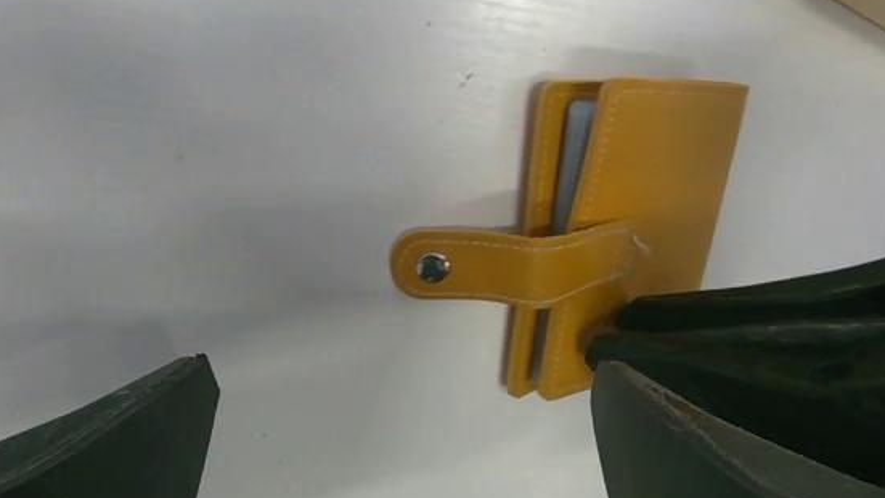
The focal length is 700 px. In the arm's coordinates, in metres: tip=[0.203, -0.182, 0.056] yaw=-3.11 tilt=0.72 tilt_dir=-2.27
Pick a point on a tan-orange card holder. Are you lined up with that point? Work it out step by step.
Tan-orange card holder: pixel (632, 251)
Spot straight below the gripper: (317, 295)
Gap right in the picture ≈ 0.103 m
Gap up in the picture ≈ 0.000 m
Picture right, in the arm's axes = (cos(yaw), sin(yaw)) = (cos(-3.11), sin(-3.11)) = (-1.000, -0.032)
Picture up, in the arm's axes = (-sin(yaw), cos(yaw)) = (0.032, -1.000)
Move = gap right × picture right + gap up × picture up = 0.103 × (-1.000, -0.032) + 0.000 × (0.032, -1.000) = (-0.103, -0.003) m
Goal = tip + move = (0.203, -0.182) + (-0.103, -0.003) = (0.100, -0.185) m
Length of the move = √((-0.103)² + (-0.003)²) = 0.103 m
Lined up (within 0.02 m)? 0.103 ≥ 0.02, so no
